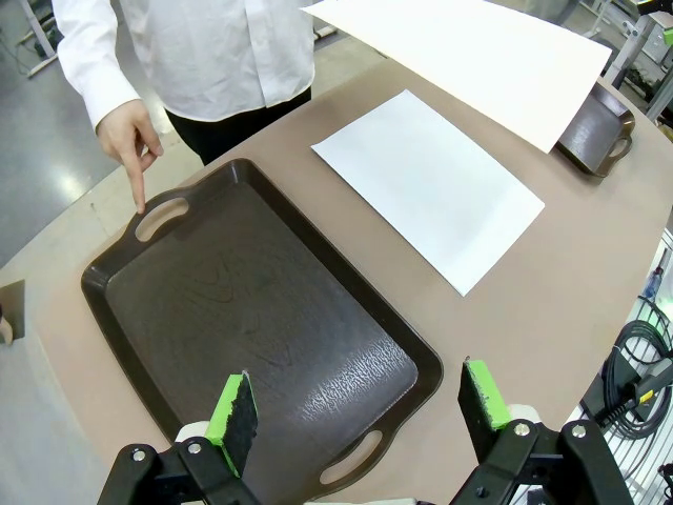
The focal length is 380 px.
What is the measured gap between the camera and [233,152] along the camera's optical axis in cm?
52.6

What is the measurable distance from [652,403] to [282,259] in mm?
734

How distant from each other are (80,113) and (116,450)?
82.47 inches

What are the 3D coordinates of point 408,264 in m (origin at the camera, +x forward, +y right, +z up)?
(0.471, 0.085, 0.005)

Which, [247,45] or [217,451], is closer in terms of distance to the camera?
[217,451]

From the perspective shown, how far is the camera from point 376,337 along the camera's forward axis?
433 mm

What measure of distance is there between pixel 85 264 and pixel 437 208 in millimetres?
496

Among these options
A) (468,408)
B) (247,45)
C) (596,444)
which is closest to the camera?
(596,444)

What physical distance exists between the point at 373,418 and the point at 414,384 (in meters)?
0.061

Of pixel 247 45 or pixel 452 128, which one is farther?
pixel 452 128

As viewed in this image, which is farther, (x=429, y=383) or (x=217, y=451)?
(x=429, y=383)

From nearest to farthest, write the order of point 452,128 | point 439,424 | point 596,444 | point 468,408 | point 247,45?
point 596,444 → point 468,408 → point 439,424 → point 247,45 → point 452,128

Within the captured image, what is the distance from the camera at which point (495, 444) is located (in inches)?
3.34

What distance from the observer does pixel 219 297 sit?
440 mm

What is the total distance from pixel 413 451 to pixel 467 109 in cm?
53.3

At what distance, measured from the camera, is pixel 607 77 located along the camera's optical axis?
4.905 ft

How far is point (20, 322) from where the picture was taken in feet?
4.086

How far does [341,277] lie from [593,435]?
37.7 cm

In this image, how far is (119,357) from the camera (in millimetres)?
386

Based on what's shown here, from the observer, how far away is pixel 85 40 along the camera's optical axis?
13.30 inches

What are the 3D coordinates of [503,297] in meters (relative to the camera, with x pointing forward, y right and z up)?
(0.461, 0.211, -0.037)

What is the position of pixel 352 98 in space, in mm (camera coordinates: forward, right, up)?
(577, 20, 277)

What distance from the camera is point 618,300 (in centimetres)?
46.9
